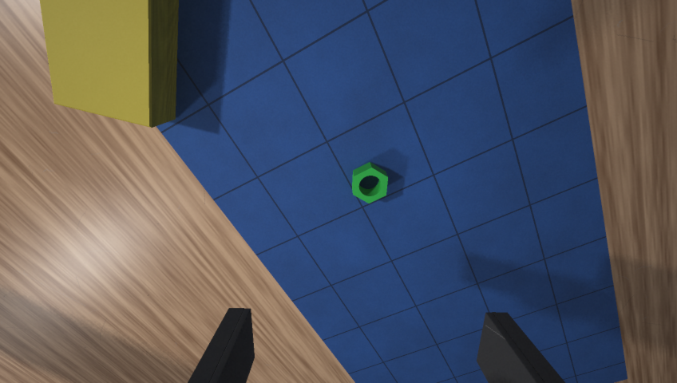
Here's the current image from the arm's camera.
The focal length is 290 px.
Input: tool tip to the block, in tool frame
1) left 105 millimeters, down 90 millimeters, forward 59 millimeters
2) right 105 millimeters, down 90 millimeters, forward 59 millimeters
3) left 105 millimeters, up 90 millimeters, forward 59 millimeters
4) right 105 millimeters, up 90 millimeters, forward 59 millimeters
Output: 3
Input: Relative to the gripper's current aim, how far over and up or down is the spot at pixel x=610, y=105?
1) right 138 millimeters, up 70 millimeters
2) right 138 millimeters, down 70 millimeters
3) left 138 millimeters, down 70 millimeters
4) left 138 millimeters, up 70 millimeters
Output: 1
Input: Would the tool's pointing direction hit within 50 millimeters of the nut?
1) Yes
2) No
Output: 1
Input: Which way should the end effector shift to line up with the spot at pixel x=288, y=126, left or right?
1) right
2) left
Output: 2
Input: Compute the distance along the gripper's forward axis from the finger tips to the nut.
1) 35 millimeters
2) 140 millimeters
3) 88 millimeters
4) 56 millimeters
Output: 3
